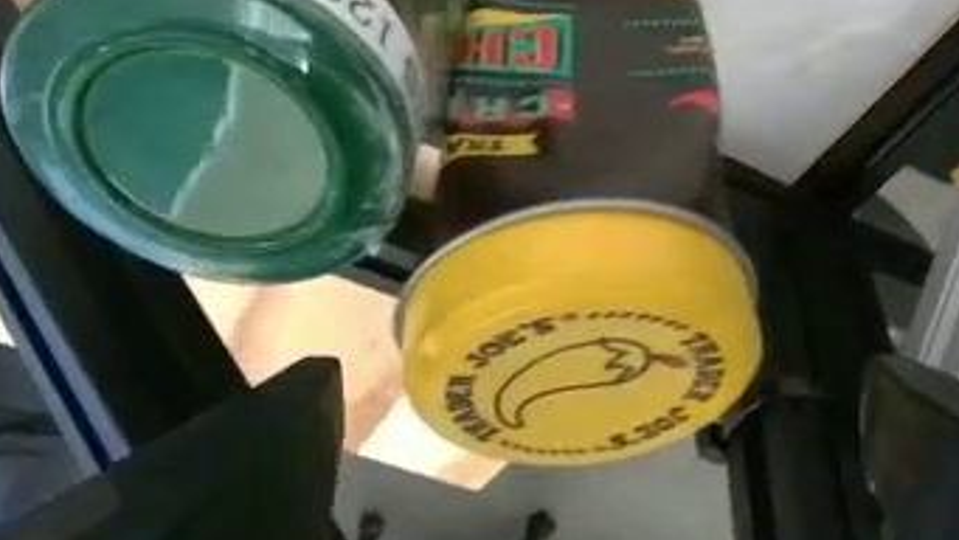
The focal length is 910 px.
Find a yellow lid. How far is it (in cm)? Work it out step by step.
Position in the image: (580, 322)
Edges: (403, 336), (757, 336)
Size in pixels = 757 − 403 = 354 px
True size ≈ 4.6 cm
Depth = focal length × true size ÷ size in pixels = 910 × 4.6 ÷ 354 = 11.8 cm
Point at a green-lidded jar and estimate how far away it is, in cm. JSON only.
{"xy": [229, 54], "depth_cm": 9.7}
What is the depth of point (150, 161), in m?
0.106
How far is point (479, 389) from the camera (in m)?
0.121
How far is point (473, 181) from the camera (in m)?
0.126
